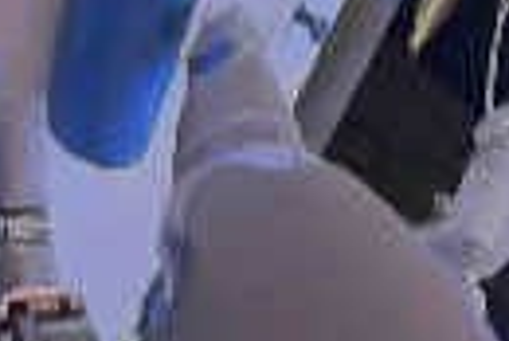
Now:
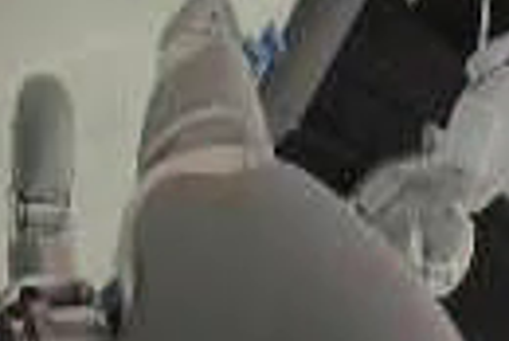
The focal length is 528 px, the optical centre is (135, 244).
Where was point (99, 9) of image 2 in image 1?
hidden
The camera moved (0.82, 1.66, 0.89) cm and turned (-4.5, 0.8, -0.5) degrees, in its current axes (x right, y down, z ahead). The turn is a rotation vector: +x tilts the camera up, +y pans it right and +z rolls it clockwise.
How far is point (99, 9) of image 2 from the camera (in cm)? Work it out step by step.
In image 1: hidden, so can't triangulate
Depth ≈ 19.3 cm
